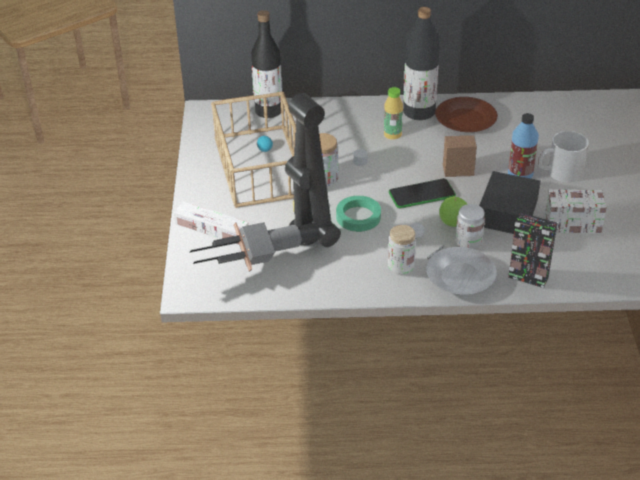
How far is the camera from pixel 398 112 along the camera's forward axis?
289.5 centimetres

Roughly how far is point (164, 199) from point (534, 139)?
173.3 cm

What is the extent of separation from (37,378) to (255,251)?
4.077 ft

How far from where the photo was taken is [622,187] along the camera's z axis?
278.4 centimetres

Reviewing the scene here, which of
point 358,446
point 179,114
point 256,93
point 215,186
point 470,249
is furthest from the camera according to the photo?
point 179,114

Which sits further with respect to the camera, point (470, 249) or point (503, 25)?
point (503, 25)

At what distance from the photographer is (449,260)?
8.465 ft

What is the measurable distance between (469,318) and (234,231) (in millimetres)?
1222

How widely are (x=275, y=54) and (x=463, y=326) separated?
1.158m

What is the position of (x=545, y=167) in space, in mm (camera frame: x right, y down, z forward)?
(566, -182, 2804)

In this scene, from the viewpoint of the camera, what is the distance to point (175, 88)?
4618 millimetres

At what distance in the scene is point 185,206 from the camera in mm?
2693

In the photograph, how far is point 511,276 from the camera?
2.538 meters

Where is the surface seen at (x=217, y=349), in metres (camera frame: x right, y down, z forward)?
(-0.322, 0.344, 3.512)

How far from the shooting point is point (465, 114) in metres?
3.023

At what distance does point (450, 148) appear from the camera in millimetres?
2765

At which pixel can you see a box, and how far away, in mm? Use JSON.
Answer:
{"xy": [206, 221], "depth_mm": 2649}

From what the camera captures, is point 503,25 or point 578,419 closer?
point 503,25
